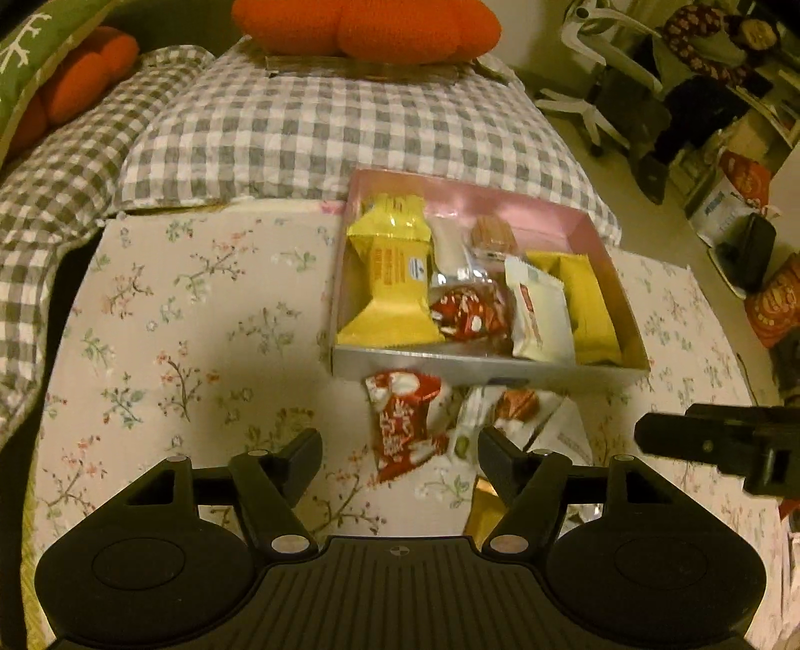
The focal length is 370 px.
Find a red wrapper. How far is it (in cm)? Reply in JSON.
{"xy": [403, 425], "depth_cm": 22.6}
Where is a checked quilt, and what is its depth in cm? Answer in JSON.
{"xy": [310, 130], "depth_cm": 31.3}
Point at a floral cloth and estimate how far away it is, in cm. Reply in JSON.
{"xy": [190, 310], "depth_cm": 26.3}
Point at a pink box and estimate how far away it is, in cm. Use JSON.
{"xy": [480, 368], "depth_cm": 24.5}
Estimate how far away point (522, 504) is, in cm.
7.2
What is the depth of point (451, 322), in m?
0.27
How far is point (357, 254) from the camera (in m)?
0.30
